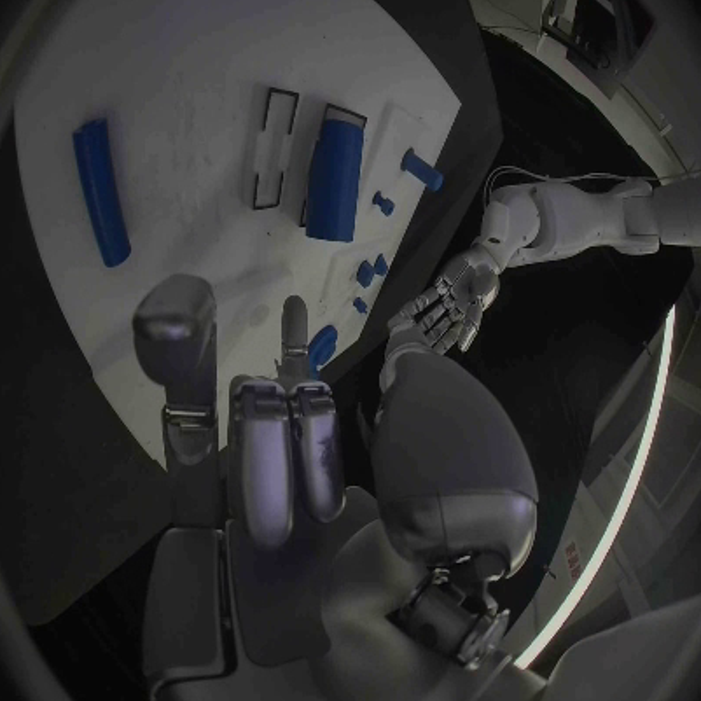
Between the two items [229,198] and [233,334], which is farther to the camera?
[233,334]

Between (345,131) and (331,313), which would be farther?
(331,313)

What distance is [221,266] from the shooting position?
0.461 ft

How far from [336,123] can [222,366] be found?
174 mm

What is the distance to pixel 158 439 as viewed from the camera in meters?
0.161

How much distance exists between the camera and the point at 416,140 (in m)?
0.205

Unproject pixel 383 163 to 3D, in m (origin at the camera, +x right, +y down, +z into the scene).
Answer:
(0.031, -0.139, 0.192)

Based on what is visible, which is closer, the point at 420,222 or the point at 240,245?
the point at 240,245

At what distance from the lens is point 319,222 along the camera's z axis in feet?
0.459

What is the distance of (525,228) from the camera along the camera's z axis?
304 mm

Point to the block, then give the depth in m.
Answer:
[336, 179], 0.126 m

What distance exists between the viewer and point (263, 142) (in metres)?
0.101

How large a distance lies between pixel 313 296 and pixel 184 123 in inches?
7.43

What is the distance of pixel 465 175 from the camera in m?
0.405

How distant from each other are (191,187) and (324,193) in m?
0.076

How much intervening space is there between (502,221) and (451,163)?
0.361 feet

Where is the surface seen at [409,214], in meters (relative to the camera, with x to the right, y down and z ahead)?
(0.085, -0.155, 0.309)

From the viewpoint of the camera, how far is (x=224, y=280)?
5.85 inches
